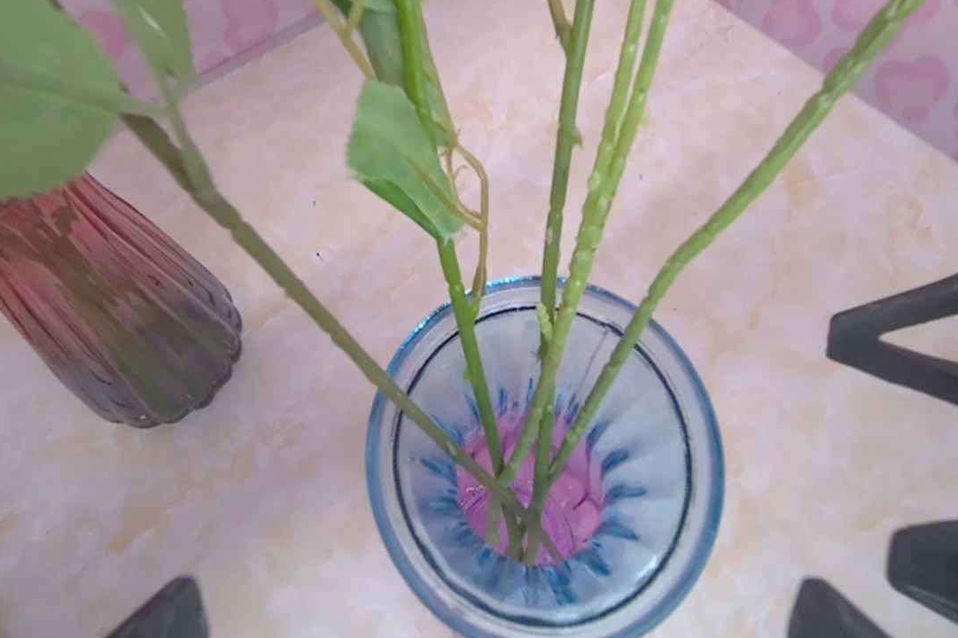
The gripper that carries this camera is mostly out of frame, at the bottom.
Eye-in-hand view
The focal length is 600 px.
If the end effector travels 0.4m straight along where it's pointed, does it stop short of the dark red ribbed vase at x=105, y=311? Reply YES or NO.
NO

Must the end effector translate rightward to align with the dark red ribbed vase at x=105, y=311? Reply YES or NO.
NO

